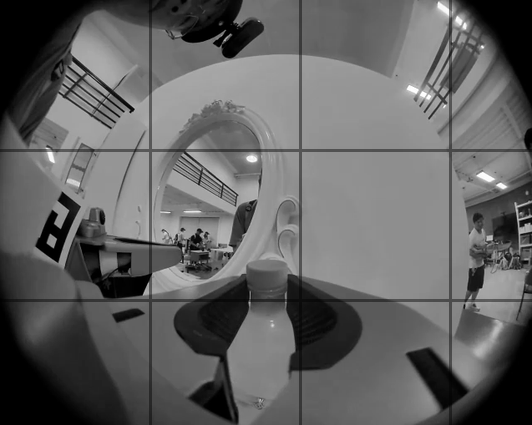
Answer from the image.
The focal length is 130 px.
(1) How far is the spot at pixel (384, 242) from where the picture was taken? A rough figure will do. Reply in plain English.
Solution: 22cm.
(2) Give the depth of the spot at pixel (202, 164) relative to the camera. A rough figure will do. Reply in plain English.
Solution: It's roughly 376cm from the lens.
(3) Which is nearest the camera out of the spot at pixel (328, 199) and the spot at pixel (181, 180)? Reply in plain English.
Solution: The spot at pixel (328, 199) is nearer.
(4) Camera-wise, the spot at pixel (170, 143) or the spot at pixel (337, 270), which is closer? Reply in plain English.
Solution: the spot at pixel (337, 270)
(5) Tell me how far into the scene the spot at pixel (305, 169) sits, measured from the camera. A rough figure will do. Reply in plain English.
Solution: The depth is 30cm.
